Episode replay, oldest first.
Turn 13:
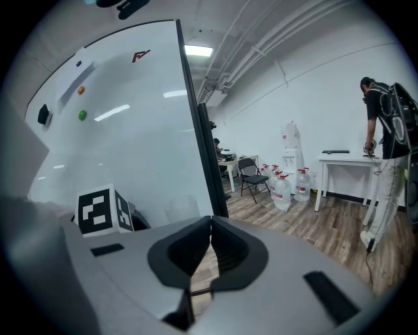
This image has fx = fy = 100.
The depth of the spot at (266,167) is 2.13 m.
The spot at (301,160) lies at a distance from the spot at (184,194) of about 2.18 m.
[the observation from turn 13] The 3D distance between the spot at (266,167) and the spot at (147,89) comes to 2.43 m.
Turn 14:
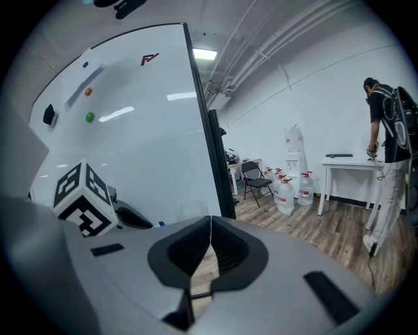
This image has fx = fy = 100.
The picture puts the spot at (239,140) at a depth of 3.18 m.
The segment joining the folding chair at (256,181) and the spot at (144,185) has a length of 2.07 m.
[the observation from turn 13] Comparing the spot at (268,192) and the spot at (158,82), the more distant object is the spot at (268,192).
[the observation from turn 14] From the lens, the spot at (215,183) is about 0.26 m away.
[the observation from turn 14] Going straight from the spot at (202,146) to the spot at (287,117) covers 2.28 m.
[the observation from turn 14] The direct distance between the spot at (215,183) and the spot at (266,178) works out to 2.20 m.
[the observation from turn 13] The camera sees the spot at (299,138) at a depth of 1.46 m.
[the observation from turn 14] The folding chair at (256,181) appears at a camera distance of 1.94 m.
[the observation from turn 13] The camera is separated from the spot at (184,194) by 0.25 m.
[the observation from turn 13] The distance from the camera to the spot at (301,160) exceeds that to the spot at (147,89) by 1.28 m.
